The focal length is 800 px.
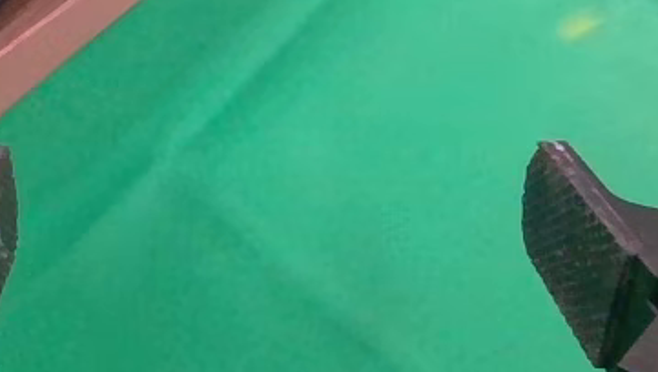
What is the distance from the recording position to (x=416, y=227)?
12.94 inches

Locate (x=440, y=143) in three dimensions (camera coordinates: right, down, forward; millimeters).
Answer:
(46, -19, 343)

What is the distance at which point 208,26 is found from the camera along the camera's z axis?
337mm

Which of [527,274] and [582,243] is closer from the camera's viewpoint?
[582,243]

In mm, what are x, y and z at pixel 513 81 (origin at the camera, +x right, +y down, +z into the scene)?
(80, -47, 362)

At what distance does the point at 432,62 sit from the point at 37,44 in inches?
6.68

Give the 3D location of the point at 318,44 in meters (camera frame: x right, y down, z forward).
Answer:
(-0.005, -0.062, 0.346)

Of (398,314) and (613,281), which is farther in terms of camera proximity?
(398,314)

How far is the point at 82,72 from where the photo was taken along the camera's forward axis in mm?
317

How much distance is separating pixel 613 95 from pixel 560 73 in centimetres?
2.5

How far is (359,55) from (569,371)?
15.1 centimetres

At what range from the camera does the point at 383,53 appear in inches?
13.85

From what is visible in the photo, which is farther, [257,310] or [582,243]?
[257,310]

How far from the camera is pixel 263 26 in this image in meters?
0.343

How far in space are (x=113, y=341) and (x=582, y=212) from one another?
0.198 m

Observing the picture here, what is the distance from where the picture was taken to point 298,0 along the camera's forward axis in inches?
13.80

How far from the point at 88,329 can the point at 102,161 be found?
2.59 inches

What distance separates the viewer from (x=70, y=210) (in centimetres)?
29.8

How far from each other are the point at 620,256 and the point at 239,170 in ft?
0.687

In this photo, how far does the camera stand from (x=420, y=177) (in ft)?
1.103

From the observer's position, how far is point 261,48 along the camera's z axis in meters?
0.339
